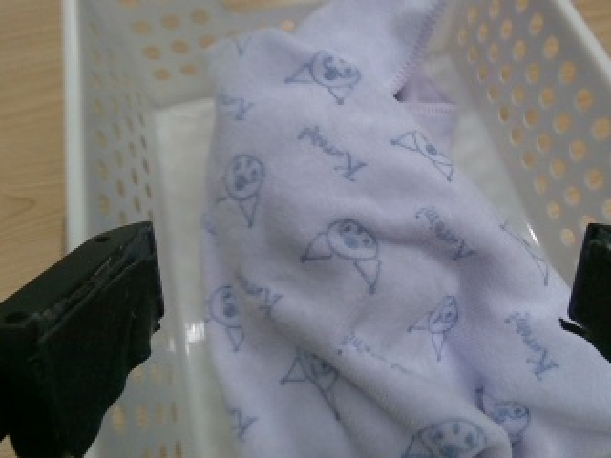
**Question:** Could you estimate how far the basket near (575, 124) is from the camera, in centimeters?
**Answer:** ~17.6 cm

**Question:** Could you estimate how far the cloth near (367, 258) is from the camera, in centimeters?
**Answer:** ~14.1 cm

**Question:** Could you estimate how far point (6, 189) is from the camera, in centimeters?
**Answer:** ~23.9 cm

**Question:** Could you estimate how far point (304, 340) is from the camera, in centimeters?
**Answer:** ~14.3 cm

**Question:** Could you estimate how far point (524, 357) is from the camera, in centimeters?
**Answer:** ~14.8 cm

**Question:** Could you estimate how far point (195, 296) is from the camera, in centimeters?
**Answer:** ~20.9 cm

